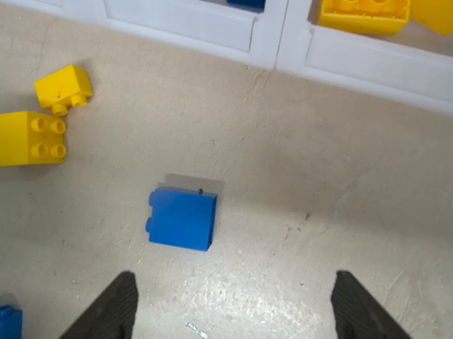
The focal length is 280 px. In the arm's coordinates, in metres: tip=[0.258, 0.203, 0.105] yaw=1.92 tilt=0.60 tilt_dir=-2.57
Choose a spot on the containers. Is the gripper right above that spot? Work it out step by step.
Containers: at (178, 16)
Spot straight below the gripper: (252, 231)
Offset right in the image ≈ -0.038 m
Offset up in the image ≈ 0.119 m
Image right, in the arm's axes = (cos(yaw), sin(yaw)) = (cos(1.92), sin(1.92)) = (-0.342, 0.940)
Image up, in the arm's axes = (-sin(yaw), cos(yaw)) = (-0.940, -0.342)
Move = offset right * image right + offset up * image up = -0.038 * (-0.342, 0.940) + 0.119 * (-0.940, -0.342) = (-0.099, -0.076) m
Target = tip + move = (0.258, 0.203) + (-0.099, -0.076) = (0.159, 0.127) m
Distance to move = sqrt((-0.099)^2 + (-0.076)^2) = 0.125 m
Lined up (within 0.02 m)? 0.125 >= 0.02, so no
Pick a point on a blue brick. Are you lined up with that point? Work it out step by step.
Blue brick: at (182, 218)
Spot straight below the gripper: (252, 231)
Offset right in the image ≈ -0.043 m
Offset up in the image ≈ 0.010 m
Image right, in the arm's axes = (cos(yaw), sin(yaw)) = (cos(1.92), sin(1.92)) = (-0.342, 0.940)
Image up, in the arm's axes = (-sin(yaw), cos(yaw)) = (-0.940, -0.342)
Move = offset right * image right + offset up * image up = -0.043 * (-0.342, 0.940) + 0.010 * (-0.940, -0.342) = (0.005, -0.044) m
Target = tip + move = (0.258, 0.203) + (0.005, -0.044) = (0.263, 0.159) m
Distance to move = sqrt(0.005^2 + (-0.044)^2) = 0.044 m
Lined up (within 0.02 m)? 0.044 >= 0.02, so no
